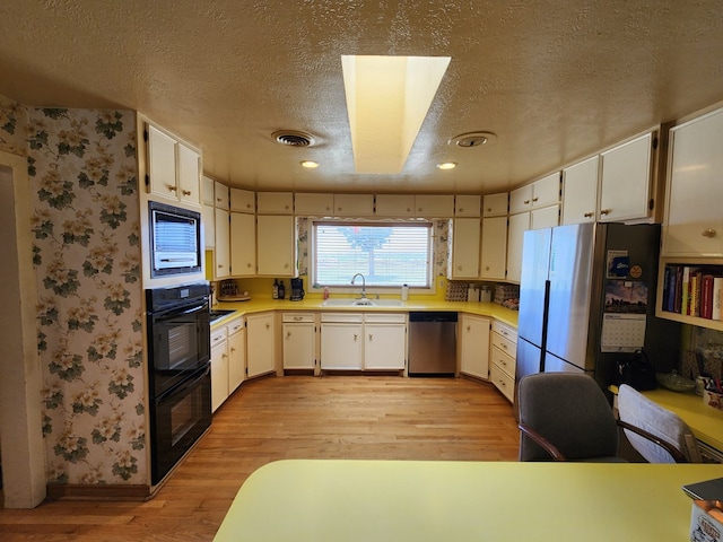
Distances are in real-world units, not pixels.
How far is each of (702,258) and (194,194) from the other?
3.11 meters

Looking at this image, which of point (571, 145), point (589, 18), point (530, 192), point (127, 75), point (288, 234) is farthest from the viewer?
point (288, 234)

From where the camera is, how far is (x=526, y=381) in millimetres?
1560

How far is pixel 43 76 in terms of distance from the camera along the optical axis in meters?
1.39

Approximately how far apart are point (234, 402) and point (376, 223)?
8.77ft

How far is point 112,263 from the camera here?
5.79ft

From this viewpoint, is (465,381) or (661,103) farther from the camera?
(465,381)

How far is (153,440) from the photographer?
1.87 m

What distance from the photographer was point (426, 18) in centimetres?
102

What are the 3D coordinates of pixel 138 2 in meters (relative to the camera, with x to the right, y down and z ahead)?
(-0.69, -0.84, 0.97)

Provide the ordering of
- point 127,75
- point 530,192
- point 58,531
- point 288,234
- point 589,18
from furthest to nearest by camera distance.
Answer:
1. point 288,234
2. point 530,192
3. point 58,531
4. point 127,75
5. point 589,18

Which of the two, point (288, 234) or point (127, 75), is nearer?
point (127, 75)

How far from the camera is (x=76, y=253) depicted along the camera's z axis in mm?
1749

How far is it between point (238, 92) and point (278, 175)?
1572 mm

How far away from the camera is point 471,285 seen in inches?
163

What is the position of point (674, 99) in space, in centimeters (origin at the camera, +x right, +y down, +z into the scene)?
(154, -84, 153)

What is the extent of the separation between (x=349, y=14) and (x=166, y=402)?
2.25 meters

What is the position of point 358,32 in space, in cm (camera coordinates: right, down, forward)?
(-1, -83, 109)

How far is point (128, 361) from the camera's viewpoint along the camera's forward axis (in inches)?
71.4

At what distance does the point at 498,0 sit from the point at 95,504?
307 cm

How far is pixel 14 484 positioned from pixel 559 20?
338 cm

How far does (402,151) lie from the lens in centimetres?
258
